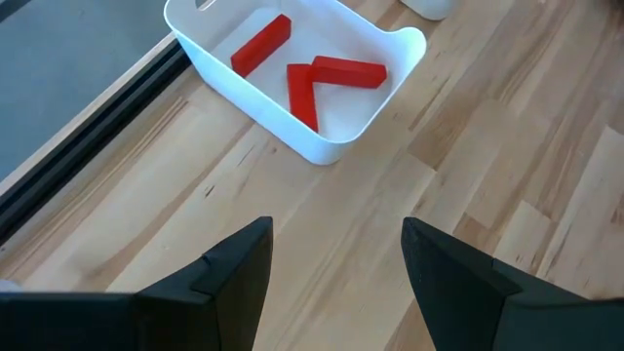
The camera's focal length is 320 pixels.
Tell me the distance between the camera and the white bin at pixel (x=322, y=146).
Around 25.6 centimeters
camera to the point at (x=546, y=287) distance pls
Around 6.3 centimeters
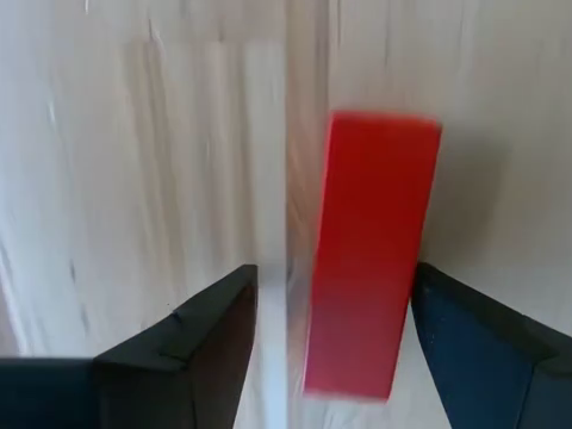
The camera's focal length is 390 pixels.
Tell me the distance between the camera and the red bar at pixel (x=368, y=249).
Around 8.8 centimeters
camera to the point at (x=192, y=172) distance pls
Around 10.3 centimeters
